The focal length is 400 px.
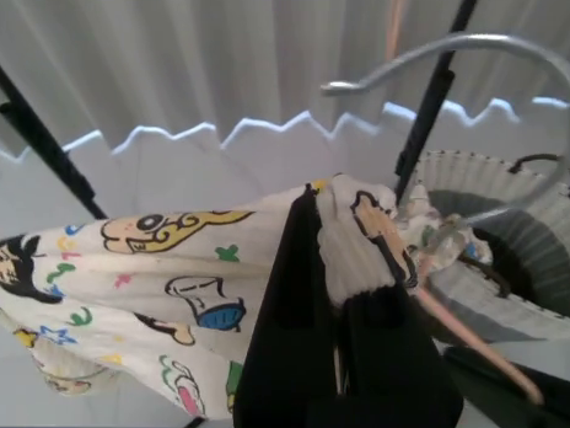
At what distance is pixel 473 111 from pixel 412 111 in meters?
0.24

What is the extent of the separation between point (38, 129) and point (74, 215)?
2.516 feet

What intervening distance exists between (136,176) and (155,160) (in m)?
0.09

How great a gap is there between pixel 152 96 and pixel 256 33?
425 millimetres

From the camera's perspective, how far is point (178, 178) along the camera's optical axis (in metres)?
1.45

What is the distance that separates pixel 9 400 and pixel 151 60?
3.470 feet

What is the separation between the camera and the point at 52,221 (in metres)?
1.35

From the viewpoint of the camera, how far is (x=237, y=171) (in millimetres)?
1468

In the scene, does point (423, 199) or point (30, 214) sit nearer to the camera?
point (423, 199)

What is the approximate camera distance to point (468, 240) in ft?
2.39

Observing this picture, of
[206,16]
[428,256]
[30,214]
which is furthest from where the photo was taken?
[30,214]

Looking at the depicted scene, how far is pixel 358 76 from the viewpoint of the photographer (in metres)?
1.38

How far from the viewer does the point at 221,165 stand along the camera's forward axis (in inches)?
58.24

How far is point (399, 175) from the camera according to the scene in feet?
2.98

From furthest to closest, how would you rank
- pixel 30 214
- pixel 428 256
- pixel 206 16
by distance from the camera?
pixel 30 214 > pixel 206 16 > pixel 428 256

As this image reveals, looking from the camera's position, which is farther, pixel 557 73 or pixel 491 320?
pixel 557 73

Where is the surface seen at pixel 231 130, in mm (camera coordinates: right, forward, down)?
(-204, 1535, -318)

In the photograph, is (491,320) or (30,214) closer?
(491,320)

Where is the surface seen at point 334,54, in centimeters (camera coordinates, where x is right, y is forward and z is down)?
(16.1, 127.6, -51.2)

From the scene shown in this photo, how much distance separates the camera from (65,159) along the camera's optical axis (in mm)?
772

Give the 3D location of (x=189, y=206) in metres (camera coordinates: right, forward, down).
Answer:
(-0.331, 1.390, -0.027)

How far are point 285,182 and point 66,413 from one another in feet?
3.13

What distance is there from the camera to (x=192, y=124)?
152.3cm
